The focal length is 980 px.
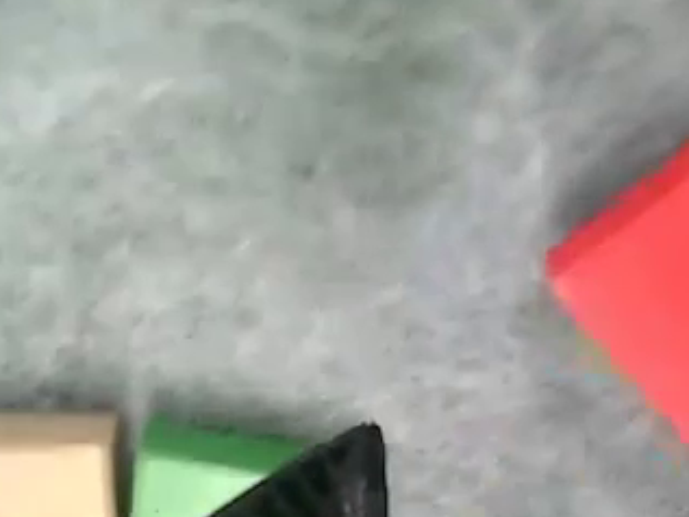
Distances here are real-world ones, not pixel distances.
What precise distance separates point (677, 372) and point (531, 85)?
4.7 cm

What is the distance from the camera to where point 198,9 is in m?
0.133

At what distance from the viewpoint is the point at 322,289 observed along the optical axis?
14.9cm

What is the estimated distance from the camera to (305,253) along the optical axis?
14.7 cm

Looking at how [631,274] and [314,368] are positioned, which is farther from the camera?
[314,368]

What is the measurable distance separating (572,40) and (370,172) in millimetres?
33

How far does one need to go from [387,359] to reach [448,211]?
27 mm

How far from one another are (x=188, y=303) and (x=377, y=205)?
0.111 ft

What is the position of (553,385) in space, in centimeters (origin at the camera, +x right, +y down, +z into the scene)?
(3.3, 2.0, 15.3)

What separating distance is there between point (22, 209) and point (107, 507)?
50 mm

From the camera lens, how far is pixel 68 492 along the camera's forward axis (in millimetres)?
162

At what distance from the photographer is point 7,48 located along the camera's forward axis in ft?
0.453

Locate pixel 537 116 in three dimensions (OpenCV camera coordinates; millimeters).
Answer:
(26, -20, 133)

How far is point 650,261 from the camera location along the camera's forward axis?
0.431 ft

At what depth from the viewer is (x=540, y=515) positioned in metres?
0.165

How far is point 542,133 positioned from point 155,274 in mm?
61

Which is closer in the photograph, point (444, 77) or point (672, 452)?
point (444, 77)

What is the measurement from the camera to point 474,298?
0.147 m

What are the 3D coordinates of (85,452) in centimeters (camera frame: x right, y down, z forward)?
(-4.0, 3.1, 15.9)

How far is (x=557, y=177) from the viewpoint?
0.137 metres
